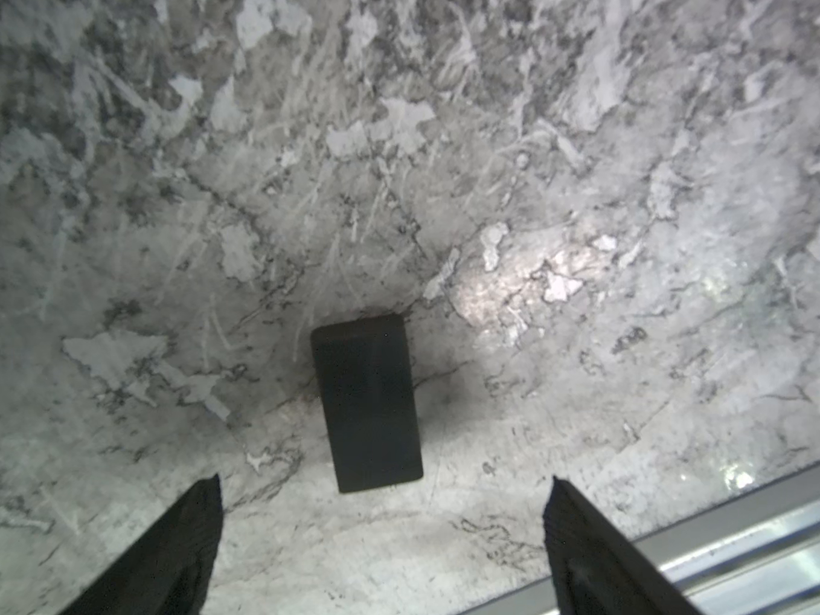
- Quick check: width of the dark eraser seen at (360, 349) in centimeters? Format: JSON
- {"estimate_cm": 2.4}
- How long does the dark eraser seen at (360, 349) measure from end to end in centimeters? Format: JSON
- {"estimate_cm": 4.4}
